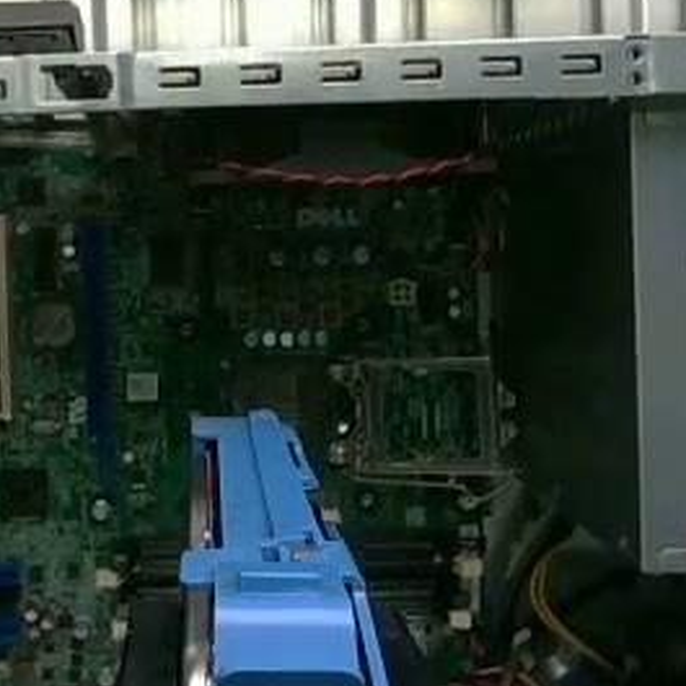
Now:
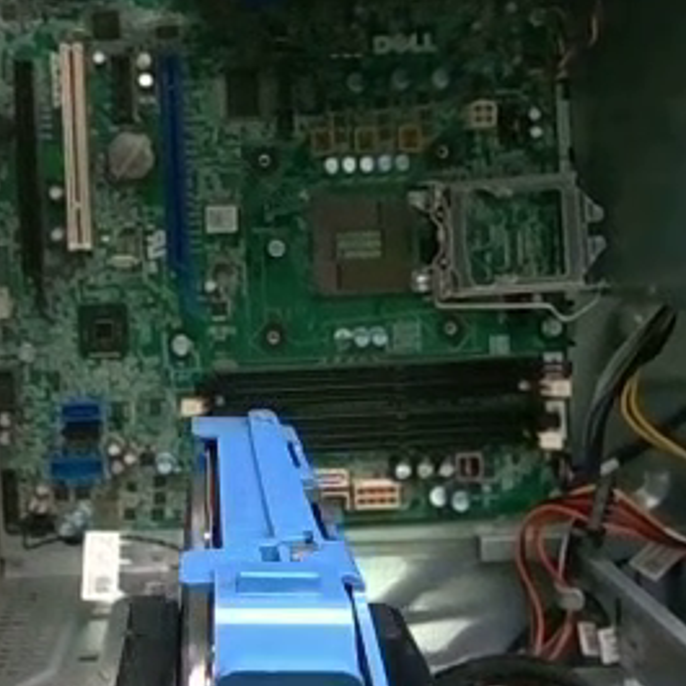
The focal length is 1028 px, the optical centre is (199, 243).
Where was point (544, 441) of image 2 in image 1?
[454, 620]
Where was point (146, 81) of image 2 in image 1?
[69, 252]
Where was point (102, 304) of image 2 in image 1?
[23, 468]
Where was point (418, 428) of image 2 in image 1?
hidden
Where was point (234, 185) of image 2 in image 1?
[156, 353]
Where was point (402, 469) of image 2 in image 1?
hidden
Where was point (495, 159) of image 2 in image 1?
[415, 332]
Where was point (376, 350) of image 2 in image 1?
hidden
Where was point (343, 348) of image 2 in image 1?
hidden
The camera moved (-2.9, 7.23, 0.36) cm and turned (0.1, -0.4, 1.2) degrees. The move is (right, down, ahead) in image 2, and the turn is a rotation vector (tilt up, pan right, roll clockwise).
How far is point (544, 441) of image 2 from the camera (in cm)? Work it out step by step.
Match in image 1: (454, 620)
Lens distortion: small
With the camera's turn undone = (454, 620) rotated by (-0.1, 0.4, -1.2) degrees = (470, 617)
Shift in y = 617 - 441 = 176 px
Pixels from centre = 617 - 243 = 374 px
Depth = (focal length * move down - pixels from centre * move ahead) / shift = (1028 * 7.23 - 374 * 0.36) / 176 = (7432.44 - 134.64) / 176 = 7297.8 / 176 = 41.5 cm
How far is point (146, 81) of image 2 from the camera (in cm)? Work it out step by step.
Match in image 1: (69, 252)
Lens distortion: small
With the camera's turn undone = (69, 252) rotated by (-0.1, 0.4, -1.2) degrees = (77, 256)
Shift in y = 256 - 81 = 175 px
Pixels from centre = 256 - 243 = 13 px
Depth = (focal length * move down - pixels from centre * move ahead) / shift = (1028 * 7.23 - 13 * 0.36) / 175 = (7432.44 - 4.68) / 175 = 7427.76 / 175 = 42.4 cm
